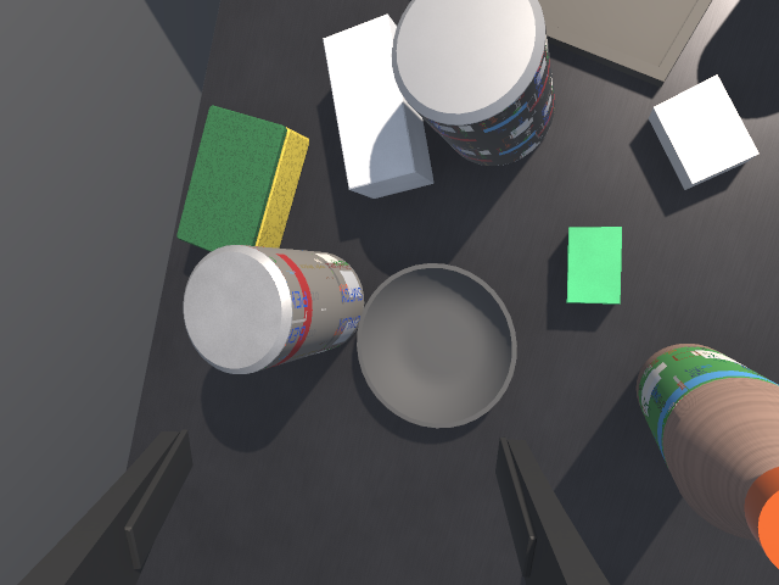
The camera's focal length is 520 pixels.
Input: Along the approach vector, what's the offset from the TCP to the bowl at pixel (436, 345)? No need to be exact.
Output: 21 centimetres
Input: The block at pixel (702, 133), the surface at (710, 389): which is nearer to the fingertips?
Output: the surface at (710, 389)
Input: On which side, left or right, of the fingers is the sponge at pixel (241, 182)?
Output: left
Input: how far sideways is the block at pixel (594, 265) from the tool tip
No need to be exact.
Output: right by 13 centimetres
Input: What's the distance from the claw tips to the box at pixel (375, 113)? No need to be exact.
Output: 24 centimetres
